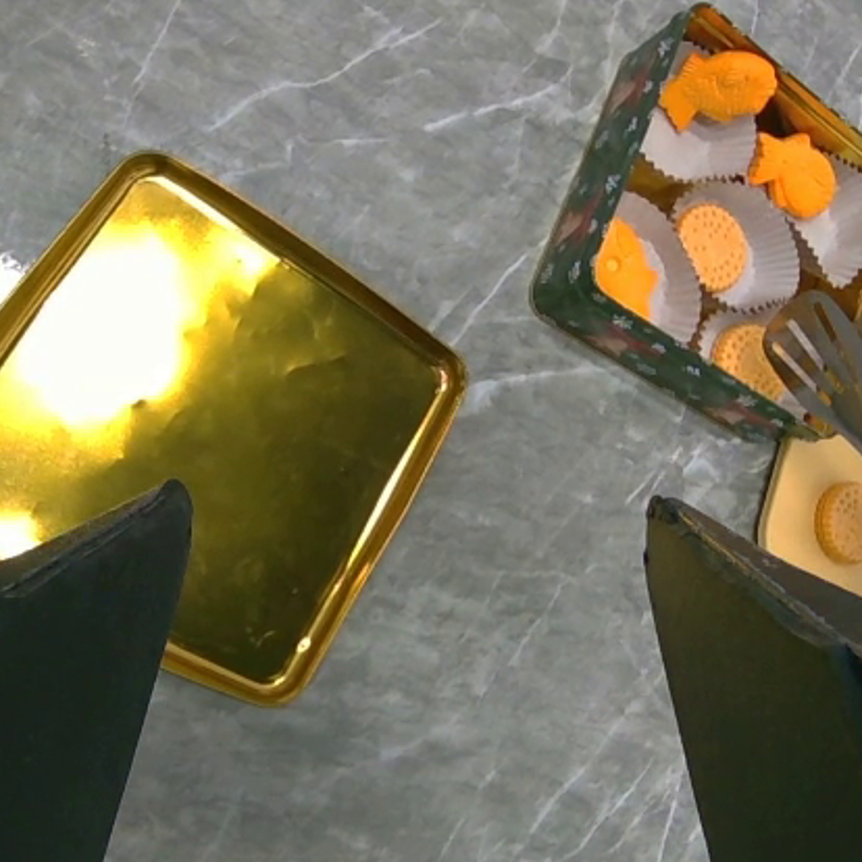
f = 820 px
the tray at pixel <180, 340> horizontal side vs hand ... Left.
the tray at pixel <180, 340> forward distance from tips along the gripper's axis ... 6.2 inches.
